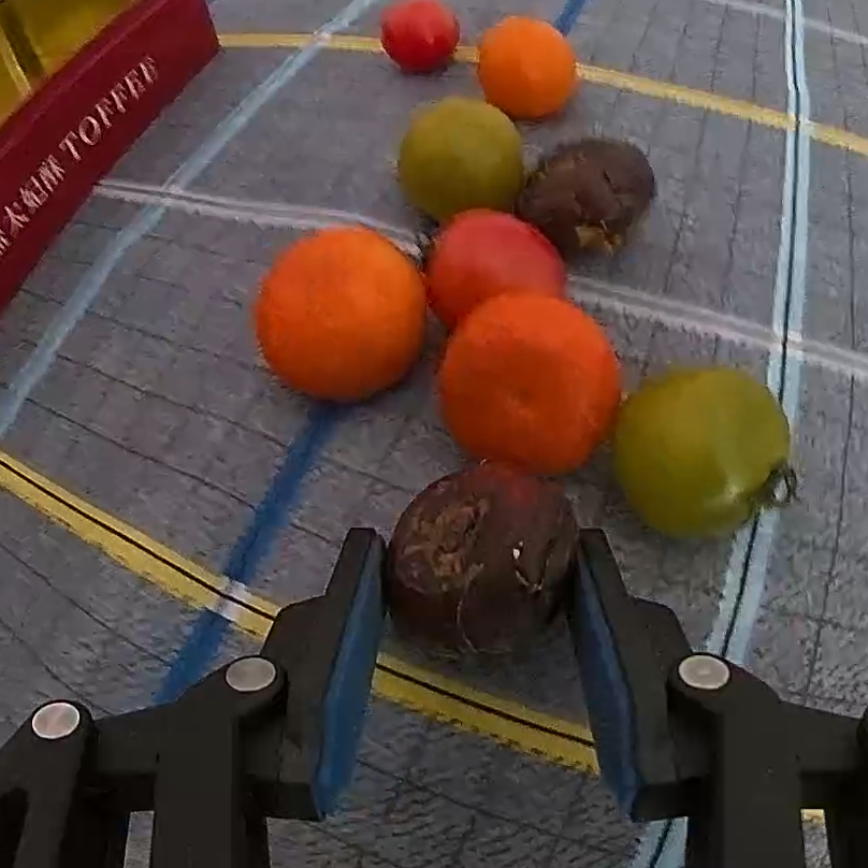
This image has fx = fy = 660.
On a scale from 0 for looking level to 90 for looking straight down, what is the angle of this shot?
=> 61°.
